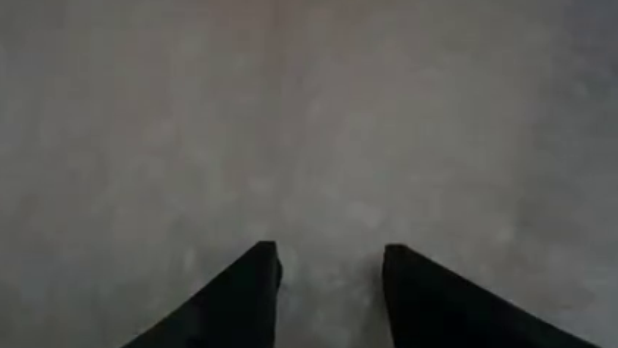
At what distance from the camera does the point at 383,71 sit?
0.13 m

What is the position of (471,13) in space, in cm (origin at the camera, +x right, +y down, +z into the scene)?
(4.5, -4.4, 13.4)

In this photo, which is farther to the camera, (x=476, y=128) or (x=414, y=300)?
(x=476, y=128)

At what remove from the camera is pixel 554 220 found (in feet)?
0.39

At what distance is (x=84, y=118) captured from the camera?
0.377ft

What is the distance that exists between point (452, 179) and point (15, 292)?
0.11m

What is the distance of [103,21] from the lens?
0.12 meters

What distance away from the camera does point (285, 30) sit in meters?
0.13

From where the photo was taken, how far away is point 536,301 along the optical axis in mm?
112

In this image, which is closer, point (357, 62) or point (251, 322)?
point (251, 322)

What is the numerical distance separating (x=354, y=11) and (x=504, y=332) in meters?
0.10

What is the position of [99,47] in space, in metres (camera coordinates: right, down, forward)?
(-0.055, -0.033, 0.121)

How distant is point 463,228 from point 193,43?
0.271ft

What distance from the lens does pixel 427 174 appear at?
0.12 meters

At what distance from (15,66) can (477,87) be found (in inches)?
4.72

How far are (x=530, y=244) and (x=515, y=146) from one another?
2.5 cm

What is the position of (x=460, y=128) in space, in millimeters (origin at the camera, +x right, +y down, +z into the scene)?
(38, -12, 123)

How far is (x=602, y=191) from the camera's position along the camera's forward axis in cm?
12.1

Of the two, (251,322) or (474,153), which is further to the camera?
(474,153)

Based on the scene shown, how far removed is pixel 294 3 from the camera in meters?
0.13

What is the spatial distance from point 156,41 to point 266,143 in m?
0.04
